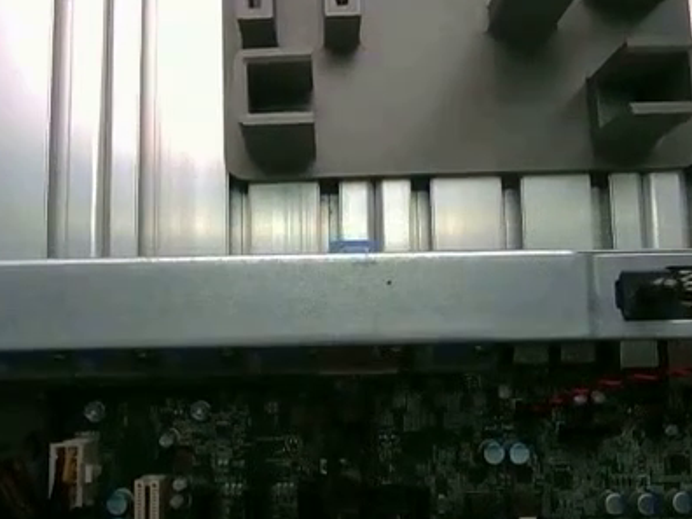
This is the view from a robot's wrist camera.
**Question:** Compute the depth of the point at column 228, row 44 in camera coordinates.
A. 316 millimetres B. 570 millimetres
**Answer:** A

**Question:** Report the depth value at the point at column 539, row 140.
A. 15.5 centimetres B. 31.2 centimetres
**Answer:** B

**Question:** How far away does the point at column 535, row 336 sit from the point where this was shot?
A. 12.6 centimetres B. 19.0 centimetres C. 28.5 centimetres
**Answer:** A

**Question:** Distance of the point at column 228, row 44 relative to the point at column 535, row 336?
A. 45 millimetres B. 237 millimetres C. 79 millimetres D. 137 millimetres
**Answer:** B

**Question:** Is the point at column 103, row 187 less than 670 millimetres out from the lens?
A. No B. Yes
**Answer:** B

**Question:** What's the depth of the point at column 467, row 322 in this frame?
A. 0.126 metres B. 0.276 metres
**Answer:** A

